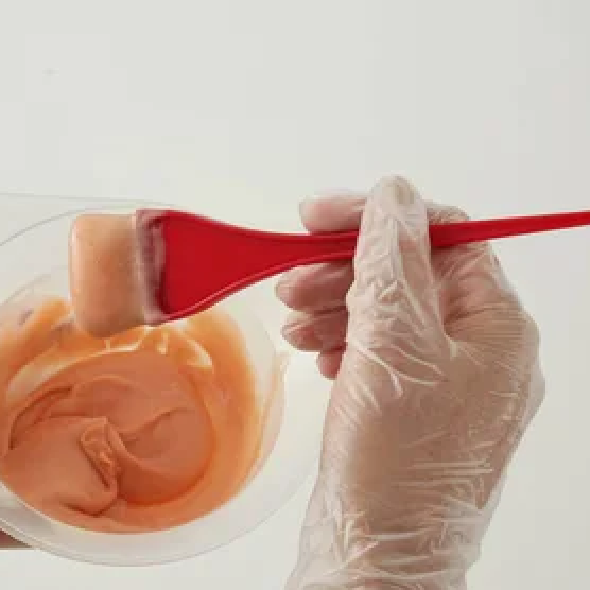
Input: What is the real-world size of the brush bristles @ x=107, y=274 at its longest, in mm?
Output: I'd say 41 mm.
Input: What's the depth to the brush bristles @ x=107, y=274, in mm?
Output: That's 526 mm.
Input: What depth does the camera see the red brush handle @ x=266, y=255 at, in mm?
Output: Maybe 537 mm.
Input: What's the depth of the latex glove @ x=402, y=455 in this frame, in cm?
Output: It's roughly 52.9 cm from the lens.
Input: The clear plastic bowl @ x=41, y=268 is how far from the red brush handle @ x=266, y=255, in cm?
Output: The distance is about 9.7 cm.
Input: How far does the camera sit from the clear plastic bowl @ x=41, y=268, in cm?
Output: Estimated at 58.5 cm.
